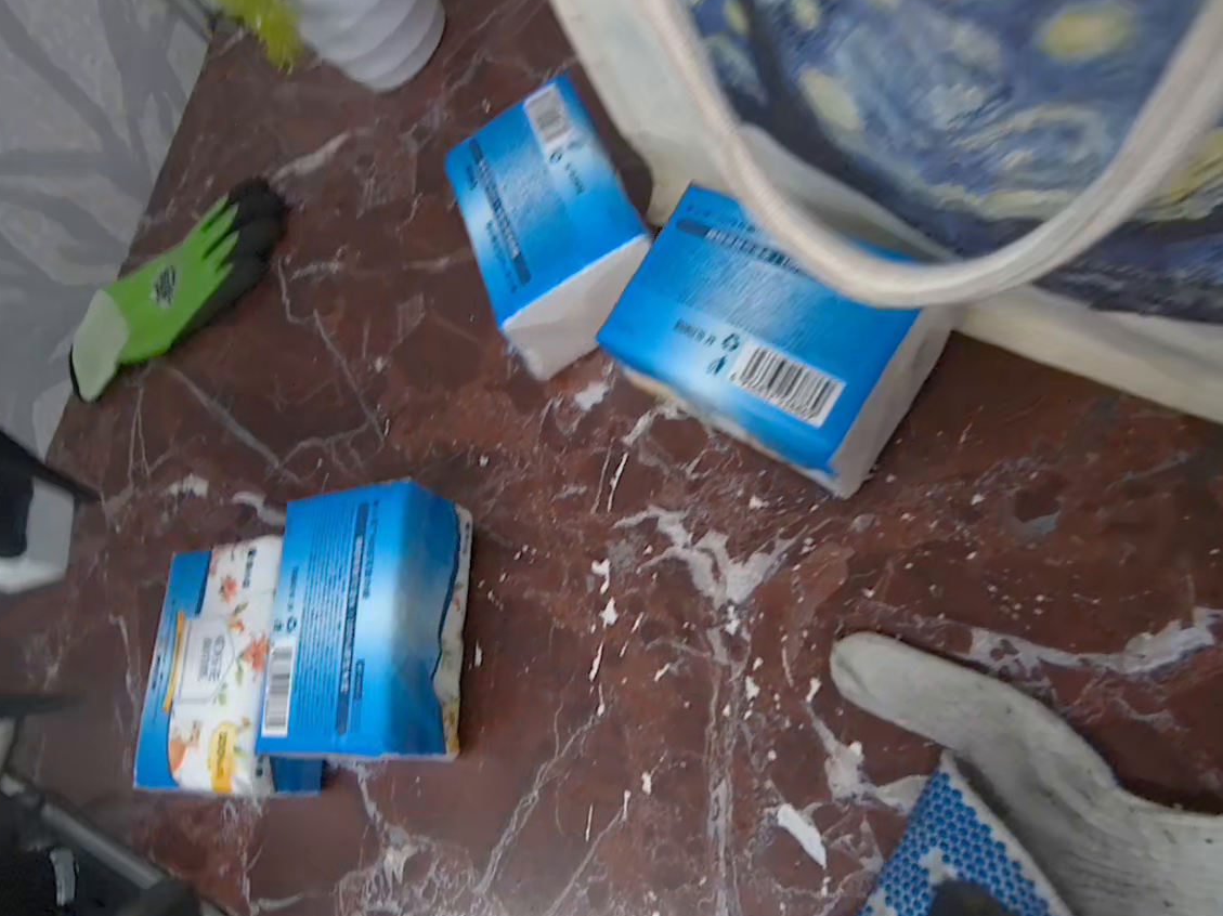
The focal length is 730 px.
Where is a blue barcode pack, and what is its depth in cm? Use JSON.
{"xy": [556, 231], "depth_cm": 39.2}
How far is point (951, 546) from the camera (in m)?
0.333
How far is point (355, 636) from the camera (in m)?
0.370
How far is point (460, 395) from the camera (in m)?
0.485
